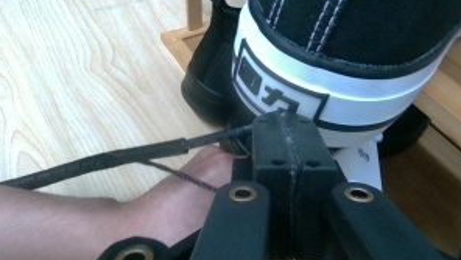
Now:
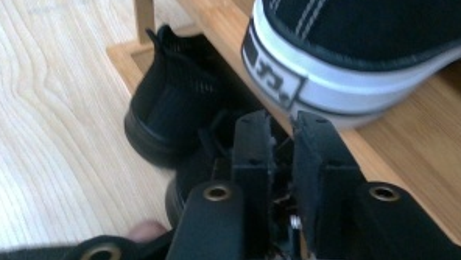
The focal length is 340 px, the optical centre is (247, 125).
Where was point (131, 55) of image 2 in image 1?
[182, 39]
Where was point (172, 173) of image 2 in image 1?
[222, 130]
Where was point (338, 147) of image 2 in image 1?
on the gripper
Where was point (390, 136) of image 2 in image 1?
hidden
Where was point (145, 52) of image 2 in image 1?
[194, 36]
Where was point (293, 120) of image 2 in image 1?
hidden
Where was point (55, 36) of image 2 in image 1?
[117, 27]
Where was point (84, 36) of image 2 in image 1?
[142, 27]
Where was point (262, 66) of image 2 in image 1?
moved
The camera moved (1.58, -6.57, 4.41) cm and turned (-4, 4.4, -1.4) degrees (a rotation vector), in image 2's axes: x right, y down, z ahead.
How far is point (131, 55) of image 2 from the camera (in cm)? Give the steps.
In image 1: (182, 39)
Lens distortion: small
Without the rotation = (182, 39) rotated by (4, -4.4, 1.4) degrees = (155, 9)
Disparity in y = 9 - 55 = -46 px
Pixels from centre = 9 - 125 = -116 px
Depth = (focal length · move down - pixels from centre · move ahead) / disparity = (340 · (-6.57) - (-116) · 4.41) / (-46) = (-2233.8 - (-511.56)) / (-46) = -1722.24 / (-46) = 37.4 cm
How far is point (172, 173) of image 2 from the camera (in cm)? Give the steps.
In image 1: (222, 130)
Lens distortion: small
Without the rotation = (222, 130) rotated by (4, -4.4, 1.4) degrees = (196, 105)
Disparity in y = 105 - 173 = -68 px
Pixels from centre = 105 - 125 = -20 px
Depth = (focal length · move down - pixels from centre · move ahead) / disparity = (340 · (-6.57) - (-20) · 4.41) / (-68) = (-2233.8 - (-88.2)) / (-68) = -2145.6 / (-68) = 31.6 cm
